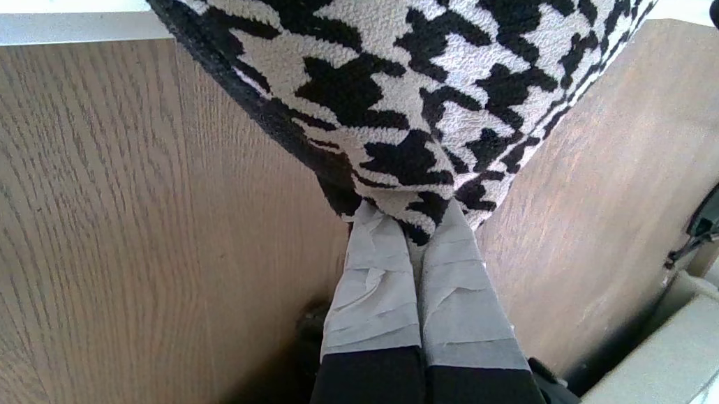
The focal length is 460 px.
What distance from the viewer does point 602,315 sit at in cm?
152.0

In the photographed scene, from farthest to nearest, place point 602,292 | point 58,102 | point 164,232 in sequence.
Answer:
point 602,292
point 164,232
point 58,102

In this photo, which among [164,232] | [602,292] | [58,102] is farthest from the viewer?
[602,292]

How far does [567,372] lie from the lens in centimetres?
160.5

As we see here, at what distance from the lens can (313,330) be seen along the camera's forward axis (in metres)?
0.519

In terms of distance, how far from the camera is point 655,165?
1108 millimetres

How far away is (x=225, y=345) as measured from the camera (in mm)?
449

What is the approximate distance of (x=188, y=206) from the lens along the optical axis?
35.9 centimetres

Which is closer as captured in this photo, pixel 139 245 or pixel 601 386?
pixel 139 245

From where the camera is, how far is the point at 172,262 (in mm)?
371

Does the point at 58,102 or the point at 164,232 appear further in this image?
the point at 164,232

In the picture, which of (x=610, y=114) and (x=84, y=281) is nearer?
(x=84, y=281)

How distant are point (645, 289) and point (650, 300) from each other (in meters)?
0.253

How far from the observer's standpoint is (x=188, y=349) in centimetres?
42.1

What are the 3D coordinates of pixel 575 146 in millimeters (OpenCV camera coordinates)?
(372, -96, 778)

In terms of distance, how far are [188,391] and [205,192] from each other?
0.216 metres

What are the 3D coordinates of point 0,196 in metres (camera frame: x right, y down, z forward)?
(-0.218, -0.003, 0.274)

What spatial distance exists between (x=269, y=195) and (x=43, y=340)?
0.201 metres

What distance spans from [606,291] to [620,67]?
34.85 inches

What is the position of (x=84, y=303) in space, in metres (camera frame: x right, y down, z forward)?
(-0.207, 0.077, 0.337)

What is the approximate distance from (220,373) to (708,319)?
6.319 feet

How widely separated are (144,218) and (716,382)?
6.296ft

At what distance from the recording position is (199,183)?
35.7cm
